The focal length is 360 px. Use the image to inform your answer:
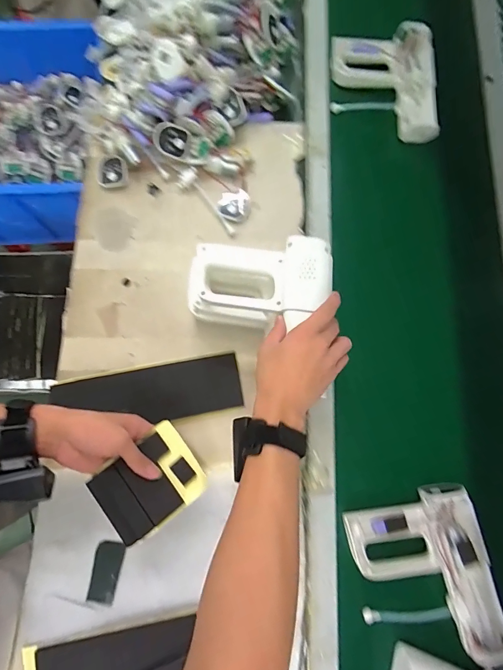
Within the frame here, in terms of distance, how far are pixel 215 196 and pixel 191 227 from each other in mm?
72

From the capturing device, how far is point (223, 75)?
2.056 ft

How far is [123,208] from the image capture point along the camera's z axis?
65.8cm

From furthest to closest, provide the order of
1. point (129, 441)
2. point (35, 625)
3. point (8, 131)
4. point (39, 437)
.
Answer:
1. point (8, 131)
2. point (35, 625)
3. point (129, 441)
4. point (39, 437)

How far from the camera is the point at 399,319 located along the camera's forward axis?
2.307ft

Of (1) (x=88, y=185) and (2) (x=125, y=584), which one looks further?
(1) (x=88, y=185)

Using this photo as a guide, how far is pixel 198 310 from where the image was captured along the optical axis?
54.6 cm

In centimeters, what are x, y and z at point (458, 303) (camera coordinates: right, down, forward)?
(38.3, -5.9, 66.6)

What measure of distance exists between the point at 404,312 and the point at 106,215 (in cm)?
58.9

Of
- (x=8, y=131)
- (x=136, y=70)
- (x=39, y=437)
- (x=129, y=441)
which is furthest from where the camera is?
(x=8, y=131)

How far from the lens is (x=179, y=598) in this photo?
20.27 inches

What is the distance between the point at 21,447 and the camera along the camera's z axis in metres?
0.369

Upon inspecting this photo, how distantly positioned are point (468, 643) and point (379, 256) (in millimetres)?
597

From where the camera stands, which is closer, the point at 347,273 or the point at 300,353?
the point at 300,353

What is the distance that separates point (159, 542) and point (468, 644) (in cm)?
45.4

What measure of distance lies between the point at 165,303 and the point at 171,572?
411 millimetres

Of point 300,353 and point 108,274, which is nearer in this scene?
point 300,353

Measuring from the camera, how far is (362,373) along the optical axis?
73.8cm

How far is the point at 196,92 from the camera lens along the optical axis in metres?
0.603

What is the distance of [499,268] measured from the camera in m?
0.627

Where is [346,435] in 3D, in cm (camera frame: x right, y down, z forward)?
(19.6, 20.7, 74.1)

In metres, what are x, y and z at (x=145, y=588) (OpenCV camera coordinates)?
(-0.154, 0.371, 0.525)

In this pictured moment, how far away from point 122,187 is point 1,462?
494 millimetres
